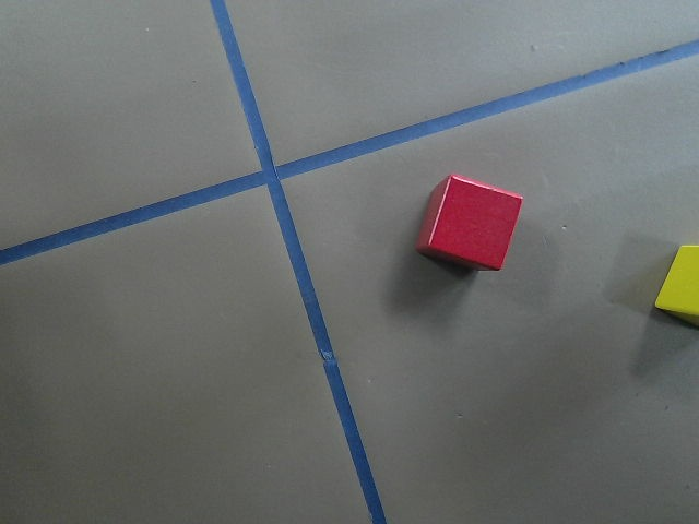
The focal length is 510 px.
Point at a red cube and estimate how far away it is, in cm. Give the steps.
Location: (471, 222)
Edges: (426, 209), (512, 238)
Span in the image = √((512 − 426)² + (238 − 209)²) = 91 px
Real span ≈ 5.9 cm
Distance = focal length × real span ÷ span in the image = 510 × 5.9 ÷ 91 = 33.1 cm
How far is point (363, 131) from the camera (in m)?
0.36
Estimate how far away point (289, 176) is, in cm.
35.7
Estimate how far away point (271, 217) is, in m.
0.35
